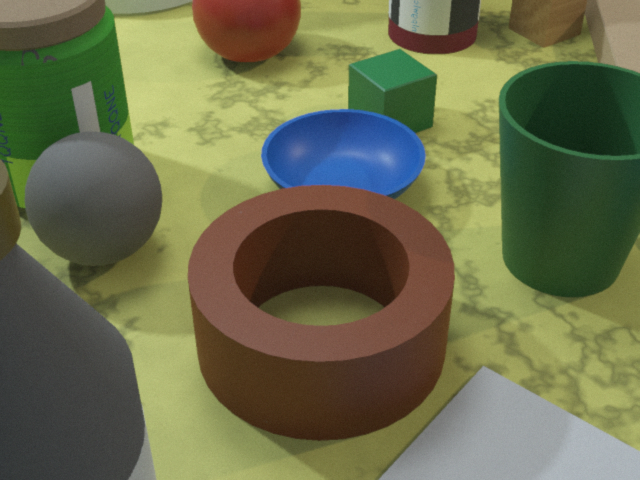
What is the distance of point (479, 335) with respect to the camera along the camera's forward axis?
427 millimetres

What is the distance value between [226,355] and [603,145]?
0.729 feet

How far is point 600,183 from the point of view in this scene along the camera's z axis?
39.0cm

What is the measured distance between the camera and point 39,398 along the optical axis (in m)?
0.196

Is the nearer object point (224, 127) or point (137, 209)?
point (137, 209)

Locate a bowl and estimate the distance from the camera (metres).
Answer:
[344, 152], 0.534 metres

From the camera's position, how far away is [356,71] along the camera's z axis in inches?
21.47

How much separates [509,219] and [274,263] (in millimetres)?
115

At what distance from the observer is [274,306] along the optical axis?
44.2 cm

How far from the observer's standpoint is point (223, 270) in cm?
39.0

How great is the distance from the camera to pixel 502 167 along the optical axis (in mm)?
429

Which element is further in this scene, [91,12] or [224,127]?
[224,127]

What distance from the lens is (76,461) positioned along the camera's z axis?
20.2 centimetres

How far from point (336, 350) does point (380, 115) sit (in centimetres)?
21.3

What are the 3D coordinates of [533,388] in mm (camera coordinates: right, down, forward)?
(94, 65, 401)

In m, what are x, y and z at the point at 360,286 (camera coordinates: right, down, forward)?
(0.020, 0.023, 0.446)

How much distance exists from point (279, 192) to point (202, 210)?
8.2cm

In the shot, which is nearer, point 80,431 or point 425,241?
point 80,431

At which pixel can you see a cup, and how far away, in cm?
(565,191), 39.8 cm
